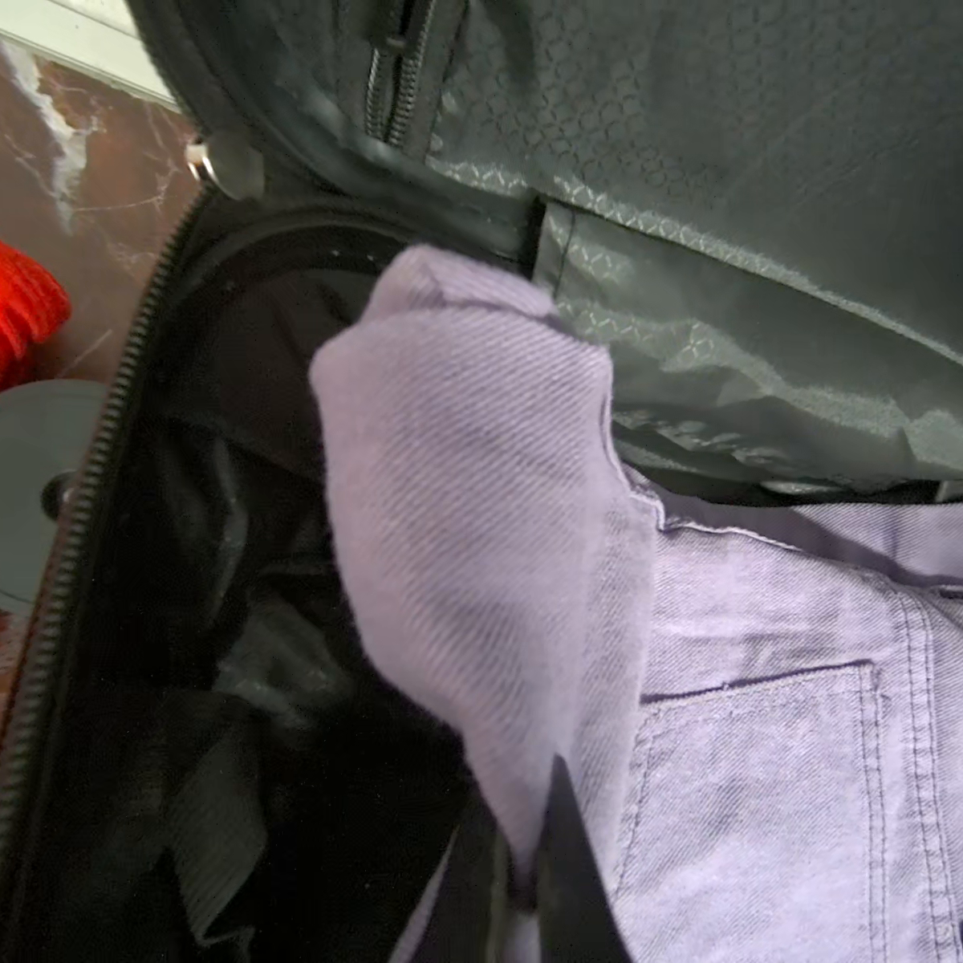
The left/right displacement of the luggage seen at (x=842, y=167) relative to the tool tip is 80 millimetres right.
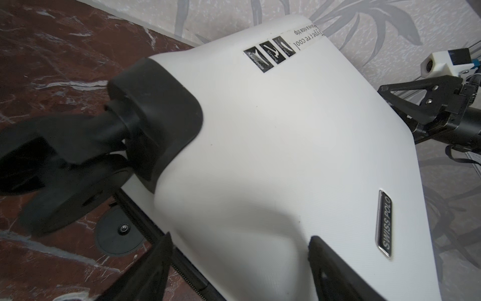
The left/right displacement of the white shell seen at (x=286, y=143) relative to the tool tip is 37 millimetres right.
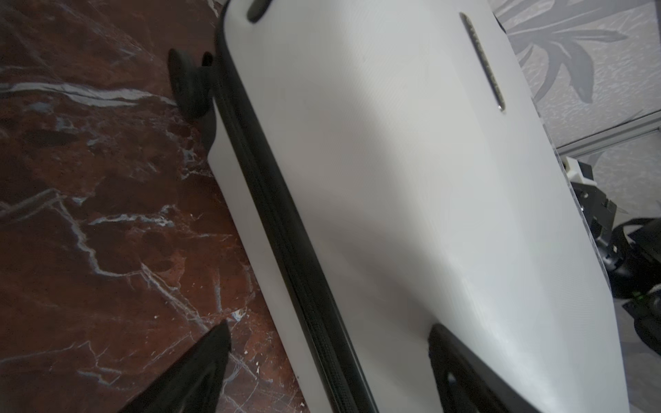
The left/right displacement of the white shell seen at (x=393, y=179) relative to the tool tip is 25 millimetres right.
